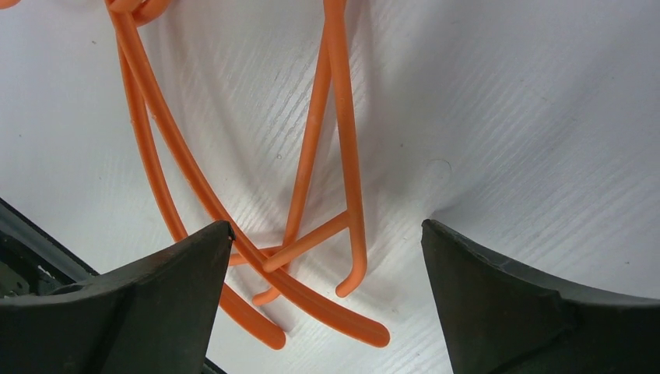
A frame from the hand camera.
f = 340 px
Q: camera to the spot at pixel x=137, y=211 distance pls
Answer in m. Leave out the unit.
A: 0.219
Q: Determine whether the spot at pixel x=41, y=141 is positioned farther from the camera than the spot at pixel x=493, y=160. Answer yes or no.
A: Yes
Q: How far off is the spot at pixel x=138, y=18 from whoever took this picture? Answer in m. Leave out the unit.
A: 0.138
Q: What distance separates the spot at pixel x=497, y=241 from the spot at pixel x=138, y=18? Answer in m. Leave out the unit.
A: 0.180
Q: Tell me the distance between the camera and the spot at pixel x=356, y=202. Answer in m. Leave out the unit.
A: 0.144
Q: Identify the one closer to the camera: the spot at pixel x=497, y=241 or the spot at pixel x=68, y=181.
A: spot at pixel x=497, y=241
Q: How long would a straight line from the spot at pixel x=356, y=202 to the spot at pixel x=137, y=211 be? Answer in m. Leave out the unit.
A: 0.157
